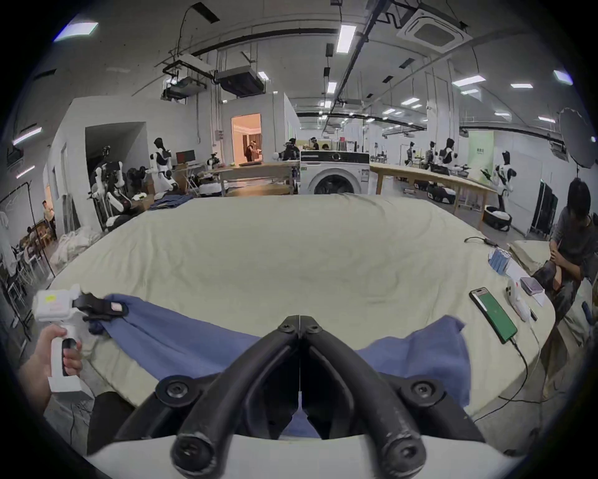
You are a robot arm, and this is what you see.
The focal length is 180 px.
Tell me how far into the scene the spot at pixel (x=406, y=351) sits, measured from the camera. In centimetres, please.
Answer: 20.0 centimetres
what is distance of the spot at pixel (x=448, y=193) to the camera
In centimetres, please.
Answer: 297.0 centimetres
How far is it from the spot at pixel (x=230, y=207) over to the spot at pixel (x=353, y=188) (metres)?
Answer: 1.041 metres
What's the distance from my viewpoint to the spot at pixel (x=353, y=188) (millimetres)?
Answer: 1438 millimetres
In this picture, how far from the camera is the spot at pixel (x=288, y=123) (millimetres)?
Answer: 5779 millimetres
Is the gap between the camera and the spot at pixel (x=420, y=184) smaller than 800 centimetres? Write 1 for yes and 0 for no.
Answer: 1
